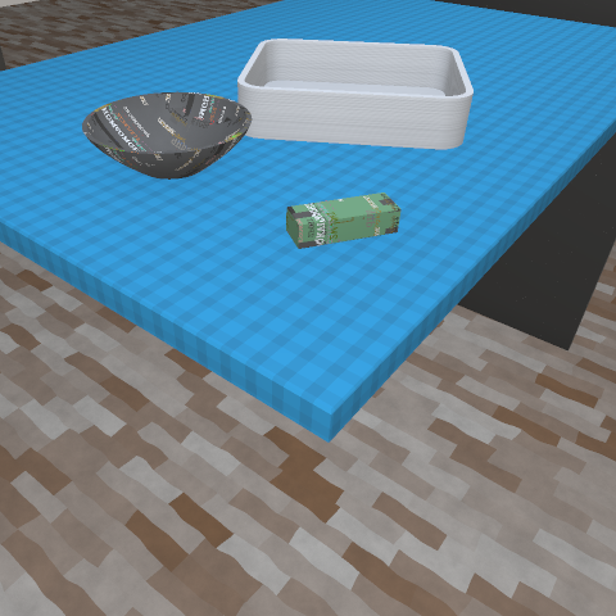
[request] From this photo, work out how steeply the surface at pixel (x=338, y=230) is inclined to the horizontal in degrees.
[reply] 90
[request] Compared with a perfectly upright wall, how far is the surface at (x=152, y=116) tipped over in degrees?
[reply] 44
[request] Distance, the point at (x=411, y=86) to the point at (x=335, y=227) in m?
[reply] 0.434
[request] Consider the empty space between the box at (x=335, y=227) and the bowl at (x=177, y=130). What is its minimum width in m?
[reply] 0.098
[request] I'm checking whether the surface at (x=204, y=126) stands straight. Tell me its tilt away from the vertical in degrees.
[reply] 48
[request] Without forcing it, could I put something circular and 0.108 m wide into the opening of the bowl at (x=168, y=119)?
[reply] yep
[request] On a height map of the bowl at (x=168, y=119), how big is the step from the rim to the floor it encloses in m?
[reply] 0.047
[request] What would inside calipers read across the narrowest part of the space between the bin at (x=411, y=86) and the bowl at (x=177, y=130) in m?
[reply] 0.026
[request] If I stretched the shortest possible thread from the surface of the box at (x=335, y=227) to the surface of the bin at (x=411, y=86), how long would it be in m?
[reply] 0.162
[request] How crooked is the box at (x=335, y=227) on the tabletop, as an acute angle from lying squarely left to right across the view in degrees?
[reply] 20
